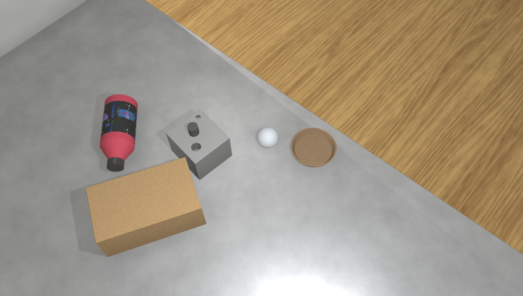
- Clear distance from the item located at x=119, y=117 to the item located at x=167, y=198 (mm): 40
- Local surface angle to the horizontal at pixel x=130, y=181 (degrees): 0
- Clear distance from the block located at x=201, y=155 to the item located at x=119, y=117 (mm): 63
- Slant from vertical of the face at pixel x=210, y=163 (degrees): 0
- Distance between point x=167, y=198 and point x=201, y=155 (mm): 100
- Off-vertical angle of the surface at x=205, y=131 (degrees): 90
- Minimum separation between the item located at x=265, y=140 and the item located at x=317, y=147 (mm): 25
